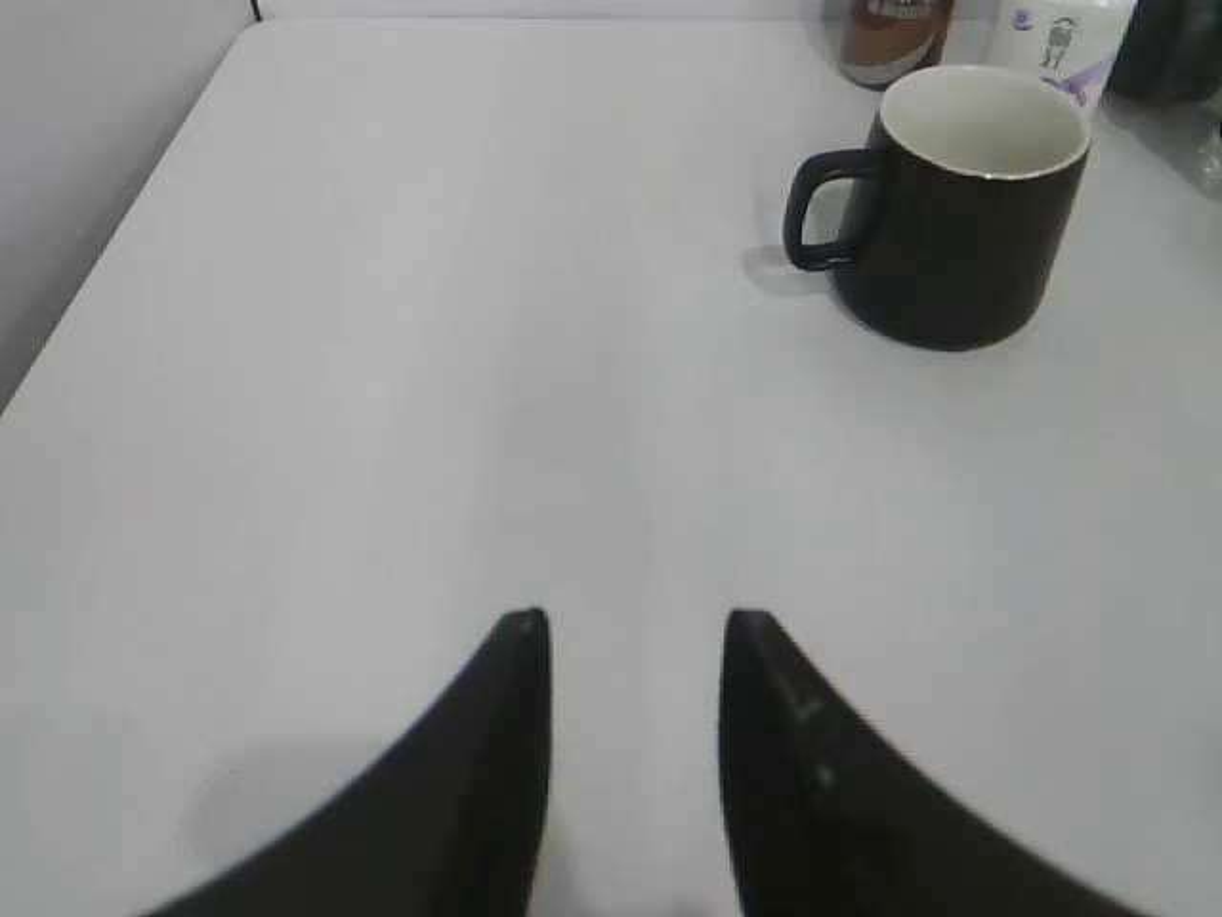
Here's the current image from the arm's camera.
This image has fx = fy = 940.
How wide do my fingers need to spread to hold the black cup at (961, 201)? (Unit: cm) Just the number. -> 10.2
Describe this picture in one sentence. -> A dark mug with a pale inside stands on a white tabletop near a few partly visible containers, with two dark gripper fingers reaching in from the bottom edge.
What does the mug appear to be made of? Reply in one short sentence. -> It appears to be glazed ceramic.
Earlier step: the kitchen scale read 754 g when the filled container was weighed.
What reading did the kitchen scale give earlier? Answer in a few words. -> 754 g
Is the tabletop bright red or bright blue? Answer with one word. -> White
